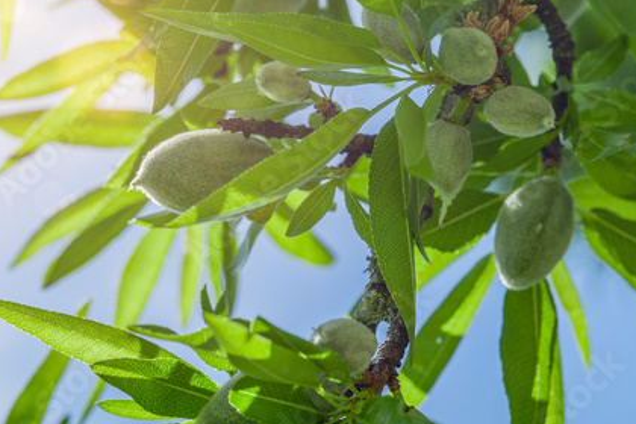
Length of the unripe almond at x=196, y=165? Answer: 1.4 inches
